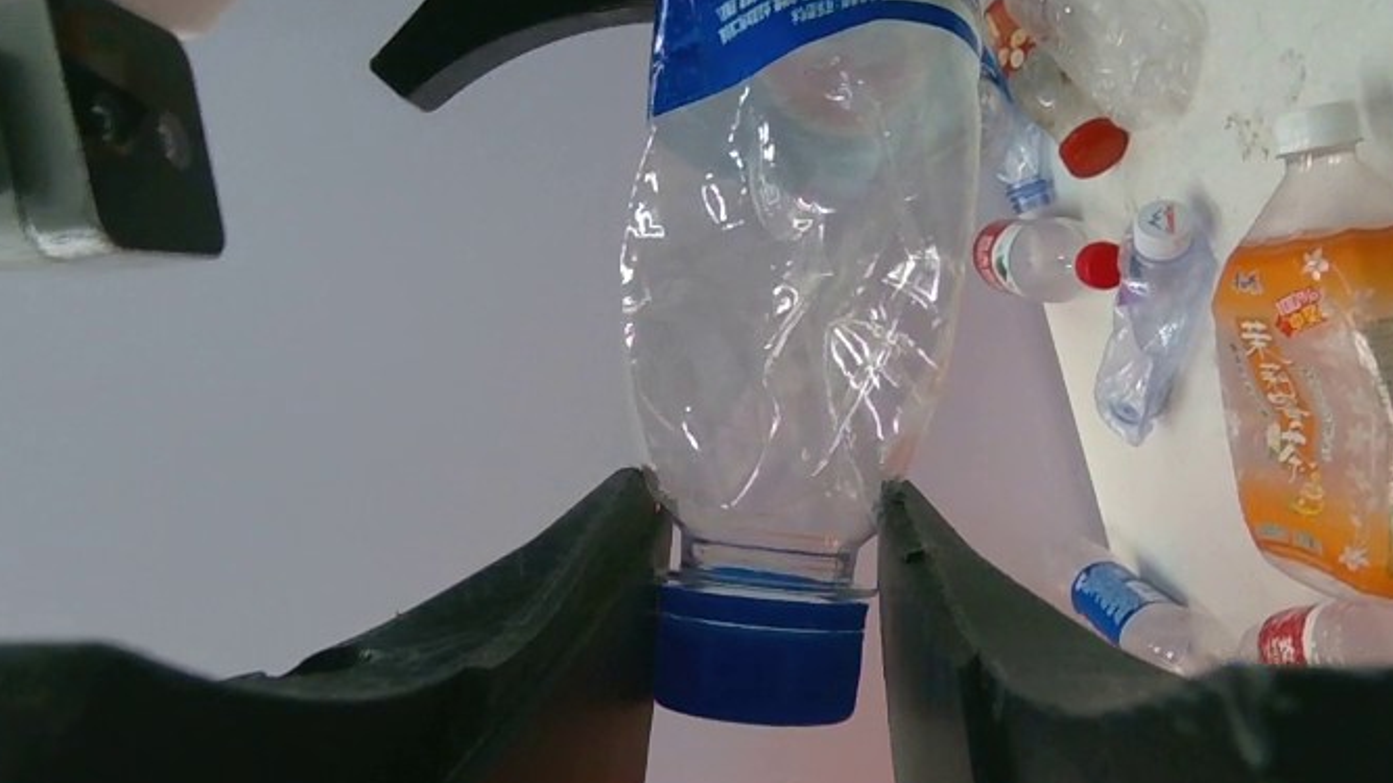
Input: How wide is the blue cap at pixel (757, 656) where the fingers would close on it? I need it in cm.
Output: ~1.6 cm.
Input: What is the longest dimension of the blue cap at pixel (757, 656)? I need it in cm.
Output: ~2.7 cm.
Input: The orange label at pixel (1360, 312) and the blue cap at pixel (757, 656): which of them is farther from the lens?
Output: The orange label.
